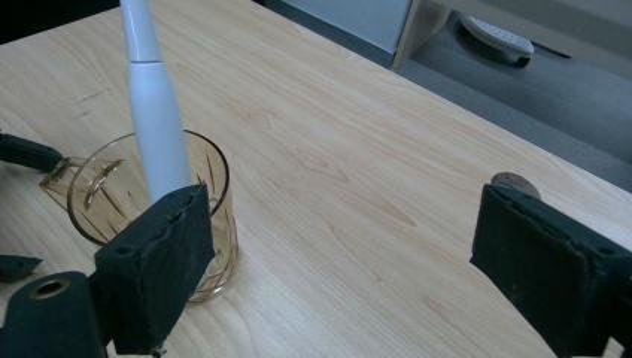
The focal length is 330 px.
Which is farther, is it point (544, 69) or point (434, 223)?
point (544, 69)

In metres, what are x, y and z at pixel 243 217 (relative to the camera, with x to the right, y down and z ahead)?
(-0.060, 0.032, 0.273)

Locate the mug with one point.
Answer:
(145, 202)

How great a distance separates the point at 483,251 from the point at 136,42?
166 millimetres

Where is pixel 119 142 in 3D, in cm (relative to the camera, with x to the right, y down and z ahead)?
(-11.0, -2.0, 18.2)

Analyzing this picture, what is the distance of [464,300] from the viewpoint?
0.813 feet

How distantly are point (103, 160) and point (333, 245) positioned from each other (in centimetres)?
17.1

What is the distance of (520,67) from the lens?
5.150ft

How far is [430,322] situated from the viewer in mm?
235

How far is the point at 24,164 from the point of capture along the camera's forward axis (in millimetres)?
264

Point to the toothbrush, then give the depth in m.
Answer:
(154,112), 0.160 m

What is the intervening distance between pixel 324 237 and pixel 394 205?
0.074 meters

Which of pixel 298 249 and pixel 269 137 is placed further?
pixel 269 137

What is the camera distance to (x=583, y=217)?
0.310 meters

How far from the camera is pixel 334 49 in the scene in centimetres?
43.9

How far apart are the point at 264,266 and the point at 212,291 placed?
4.1 centimetres

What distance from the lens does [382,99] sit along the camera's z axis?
0.387m

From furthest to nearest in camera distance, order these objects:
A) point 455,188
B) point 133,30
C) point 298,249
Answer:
point 455,188 > point 298,249 > point 133,30

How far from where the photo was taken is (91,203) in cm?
17.2
